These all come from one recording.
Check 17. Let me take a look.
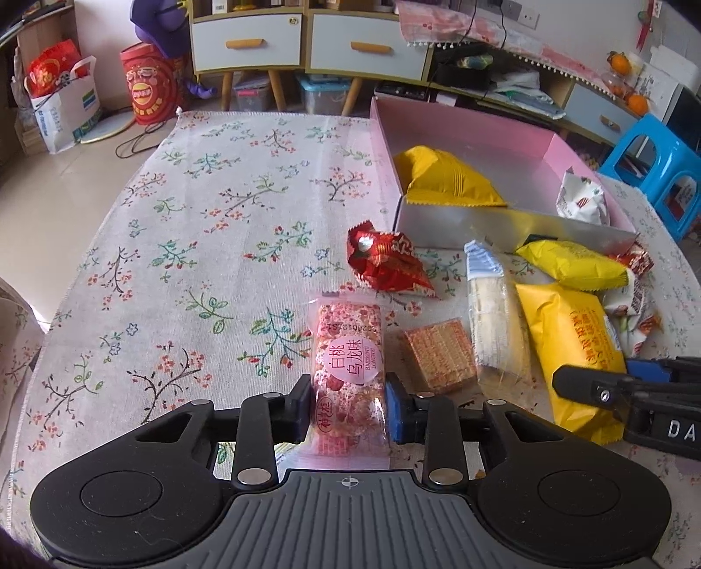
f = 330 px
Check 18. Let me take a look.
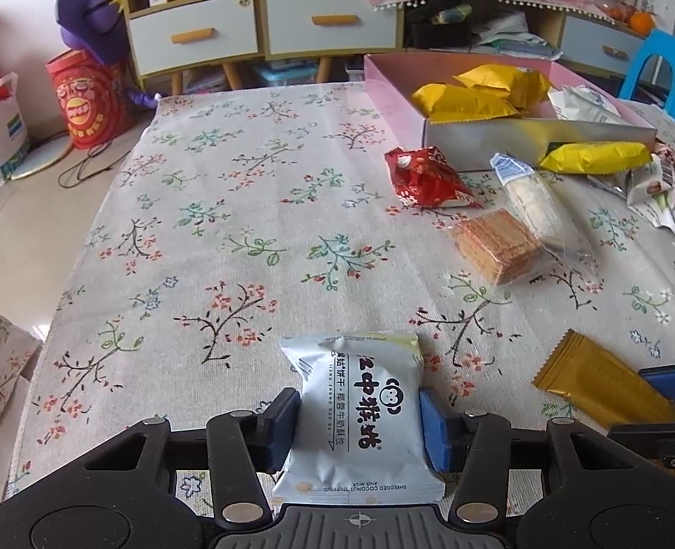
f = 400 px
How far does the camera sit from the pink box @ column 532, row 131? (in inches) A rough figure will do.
The estimated depth of the pink box @ column 532, row 131 from the camera is 11 inches.
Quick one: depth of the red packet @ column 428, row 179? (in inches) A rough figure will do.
The range from the camera to the red packet @ column 428, row 179 is 9 inches.
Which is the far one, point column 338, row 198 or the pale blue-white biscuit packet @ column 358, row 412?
Of point column 338, row 198 and the pale blue-white biscuit packet @ column 358, row 412, the one sitting further away is point column 338, row 198.
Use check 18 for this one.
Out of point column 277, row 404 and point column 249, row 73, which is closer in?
Comparing point column 277, row 404 with point column 249, row 73, the nearer to the camera is point column 277, row 404.
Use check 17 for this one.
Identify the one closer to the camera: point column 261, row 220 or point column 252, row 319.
Of point column 261, row 220 and point column 252, row 319, the one in front from the camera's view is point column 252, row 319.
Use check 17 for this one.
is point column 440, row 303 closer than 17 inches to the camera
yes
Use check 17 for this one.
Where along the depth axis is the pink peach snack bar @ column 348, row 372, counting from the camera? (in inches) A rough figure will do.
By my estimate, the pink peach snack bar @ column 348, row 372 is 6 inches from the camera.
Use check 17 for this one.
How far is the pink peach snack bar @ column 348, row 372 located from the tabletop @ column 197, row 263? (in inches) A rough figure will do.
Between the pink peach snack bar @ column 348, row 372 and the tabletop @ column 197, row 263, the distance is 6 inches.
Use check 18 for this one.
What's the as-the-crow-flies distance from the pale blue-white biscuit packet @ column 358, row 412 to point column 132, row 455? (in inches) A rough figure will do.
The estimated distance from point column 132, row 455 to the pale blue-white biscuit packet @ column 358, row 412 is 3 inches.
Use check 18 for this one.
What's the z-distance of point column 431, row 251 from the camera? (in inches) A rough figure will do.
The camera depth at point column 431, row 251 is 9 inches.
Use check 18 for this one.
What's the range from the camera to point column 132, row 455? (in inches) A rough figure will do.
Point column 132, row 455 appears at a camera distance of 3 inches.
